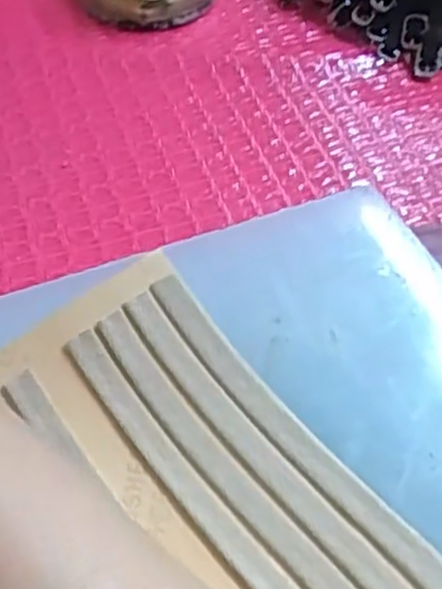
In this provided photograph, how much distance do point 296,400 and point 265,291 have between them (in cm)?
4.9

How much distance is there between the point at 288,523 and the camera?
23.5cm

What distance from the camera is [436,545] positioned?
23.4 cm

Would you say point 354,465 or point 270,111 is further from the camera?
point 270,111

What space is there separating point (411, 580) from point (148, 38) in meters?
0.374

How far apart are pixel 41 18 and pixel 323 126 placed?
8.74 inches

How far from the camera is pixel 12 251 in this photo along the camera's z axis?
364 mm

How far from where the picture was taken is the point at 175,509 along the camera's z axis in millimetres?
235

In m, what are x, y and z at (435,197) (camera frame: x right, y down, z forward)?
(0.111, -0.050, 0.396)

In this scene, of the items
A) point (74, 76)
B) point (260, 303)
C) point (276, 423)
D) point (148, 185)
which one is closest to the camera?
point (276, 423)

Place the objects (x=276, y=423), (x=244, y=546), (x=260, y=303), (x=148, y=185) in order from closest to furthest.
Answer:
(x=244, y=546), (x=276, y=423), (x=260, y=303), (x=148, y=185)

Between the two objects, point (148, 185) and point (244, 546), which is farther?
point (148, 185)

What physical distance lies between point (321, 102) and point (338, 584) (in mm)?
297

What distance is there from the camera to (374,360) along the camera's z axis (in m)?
0.276

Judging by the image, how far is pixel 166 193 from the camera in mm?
392

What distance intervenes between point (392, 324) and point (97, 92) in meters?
0.247

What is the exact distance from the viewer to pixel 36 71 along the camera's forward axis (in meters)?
0.456

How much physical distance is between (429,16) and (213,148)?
157 millimetres

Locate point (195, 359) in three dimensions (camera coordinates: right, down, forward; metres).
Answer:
(-0.009, 0.023, 0.258)

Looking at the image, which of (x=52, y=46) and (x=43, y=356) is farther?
(x=52, y=46)

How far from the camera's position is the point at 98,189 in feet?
1.281

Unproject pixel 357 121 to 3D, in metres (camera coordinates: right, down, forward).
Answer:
(0.078, -0.099, 0.434)

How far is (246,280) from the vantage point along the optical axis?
0.293 metres
